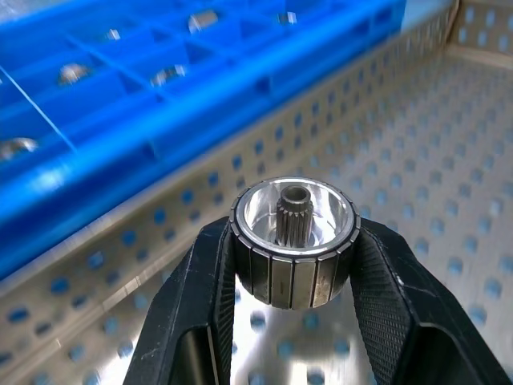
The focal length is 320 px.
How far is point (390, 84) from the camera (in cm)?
23.2
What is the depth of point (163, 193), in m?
0.135
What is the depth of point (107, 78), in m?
0.212
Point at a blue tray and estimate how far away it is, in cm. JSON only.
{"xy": [116, 131], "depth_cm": 12.7}
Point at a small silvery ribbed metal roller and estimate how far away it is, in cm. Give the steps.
Location: (296, 224)
Edges: (294, 177), (294, 308)
Span in pixels = 308 - 177 = 131 px
True span ≈ 3.7 cm
Distance = focal length * true span / span in pixels = 320 * 3.7 / 131 = 9.0 cm
